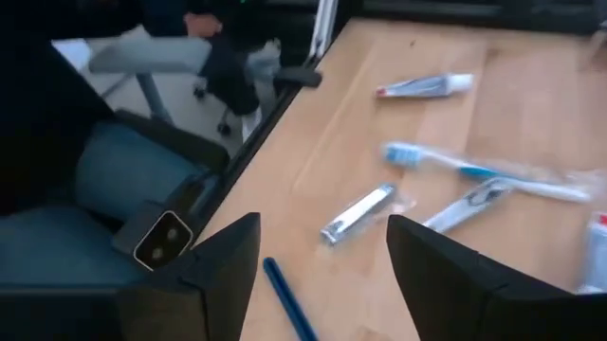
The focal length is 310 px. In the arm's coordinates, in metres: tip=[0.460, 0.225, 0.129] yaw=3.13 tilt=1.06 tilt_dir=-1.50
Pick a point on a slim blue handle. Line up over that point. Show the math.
Slim blue handle: pixel (298, 318)
Spot straight below the gripper: (345, 323)
Error right in the picture ≈ -0.032 m
Error up in the picture ≈ 0.004 m
Picture right, in the arm's axes = (cos(yaw), sin(yaw)) = (cos(3.13), sin(3.13)) = (-1.000, 0.012)
Picture up, in the arm's axes = (-sin(yaw), cos(yaw)) = (-0.012, -1.000)
Move = error right × picture right + error up × picture up = -0.032 × (-1.000, 0.012) + 0.004 × (-0.012, -1.000) = (0.032, -0.004) m
New position = tip + move = (0.460, 0.225) + (0.032, -0.004) = (0.492, 0.221) m
Distance to move = √(0.032² + (-0.004)²) = 0.032 m
Lined up before the move (within 0.02 m)? 0.032 ≥ 0.02, so no
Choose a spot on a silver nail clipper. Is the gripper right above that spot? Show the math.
Silver nail clipper: pixel (494, 188)
Spot straight below the gripper: (345, 323)
Error right in the picture ≈ 0.129 m
Error up in the picture ≈ 0.093 m
Picture right, in the arm's axes = (cos(yaw), sin(yaw)) = (cos(3.13), sin(3.13)) = (-1.000, 0.012)
Picture up, in the arm's axes = (-sin(yaw), cos(yaw)) = (-0.012, -1.000)
Move = error right × picture right + error up × picture up = 0.129 × (-1.000, 0.012) + 0.093 × (-0.012, -1.000) = (-0.130, -0.091) m
New position = tip + move = (0.460, 0.225) + (-0.130, -0.091) = (0.330, 0.134) m
Distance to move = √((-0.130)² + (-0.091)²) = 0.159 m
Lined up (within 0.02 m)? 0.159 ≥ 0.02, so no
